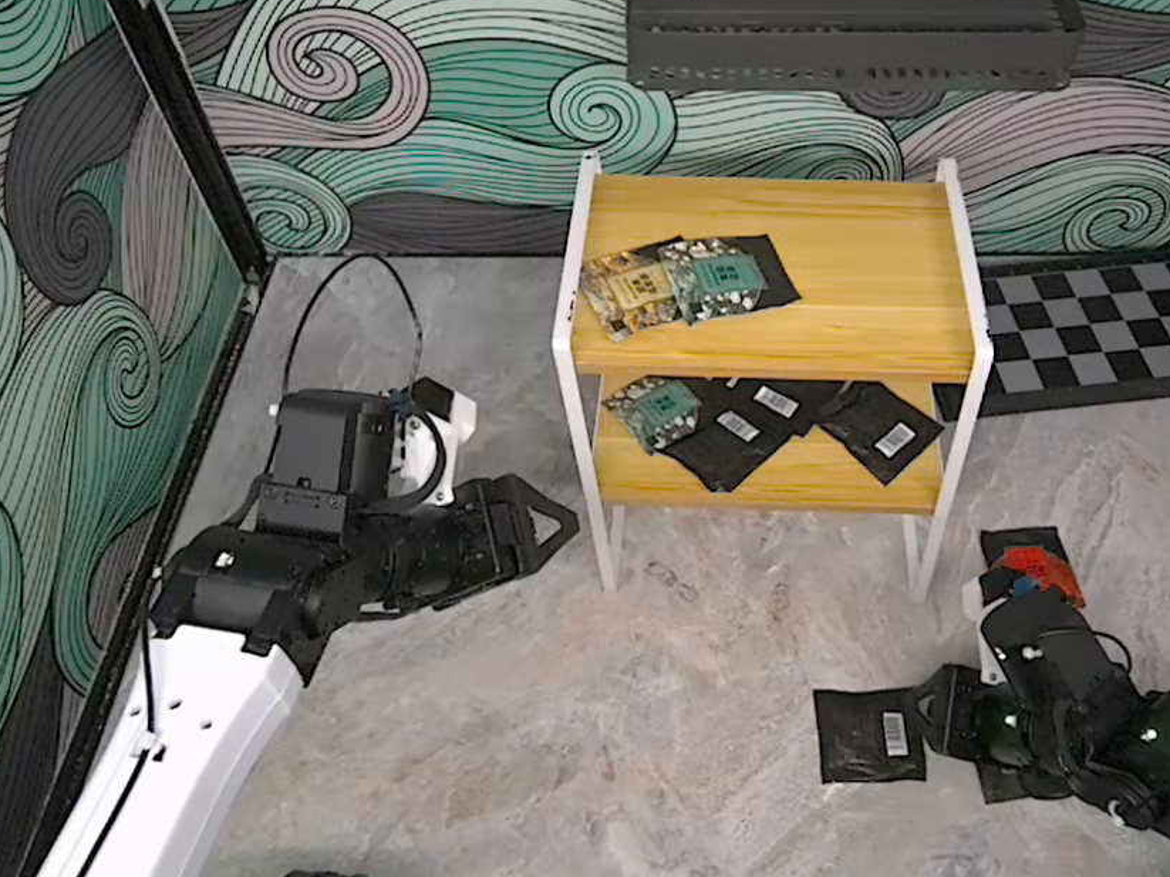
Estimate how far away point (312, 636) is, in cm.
52.3
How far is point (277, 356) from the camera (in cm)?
115.1
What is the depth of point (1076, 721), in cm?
65.4
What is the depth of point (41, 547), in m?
0.88
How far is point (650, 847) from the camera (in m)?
0.82
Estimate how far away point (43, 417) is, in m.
0.89
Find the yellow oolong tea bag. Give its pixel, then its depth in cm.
(630, 290), 74.3 cm
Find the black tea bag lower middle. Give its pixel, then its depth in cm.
(853, 411), 88.6 cm
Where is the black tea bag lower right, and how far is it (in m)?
(883, 427), 0.877 m
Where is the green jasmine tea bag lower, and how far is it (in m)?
(658, 411), 0.886 m
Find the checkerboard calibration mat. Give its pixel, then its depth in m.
(1055, 330), 1.118 m
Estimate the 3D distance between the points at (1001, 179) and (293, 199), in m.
0.83
